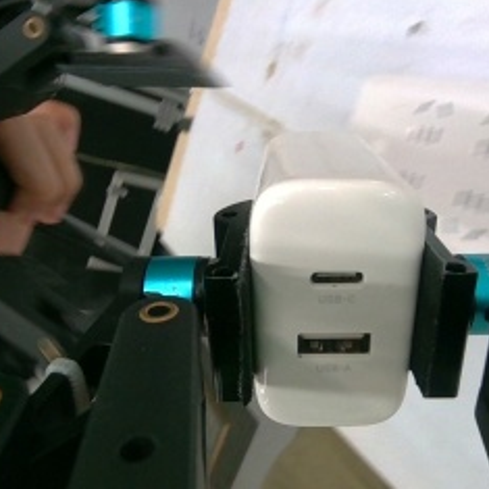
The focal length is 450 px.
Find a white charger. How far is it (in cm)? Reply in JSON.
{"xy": [340, 219], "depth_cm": 8.1}
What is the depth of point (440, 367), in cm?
8.6
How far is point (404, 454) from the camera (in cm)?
24.6
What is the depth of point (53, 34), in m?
0.132
